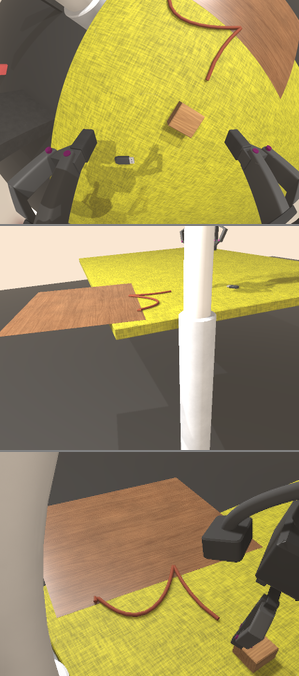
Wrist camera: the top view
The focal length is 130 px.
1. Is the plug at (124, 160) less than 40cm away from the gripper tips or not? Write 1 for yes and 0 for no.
1
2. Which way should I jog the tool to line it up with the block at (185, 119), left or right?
right
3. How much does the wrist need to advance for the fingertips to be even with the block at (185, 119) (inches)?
4in
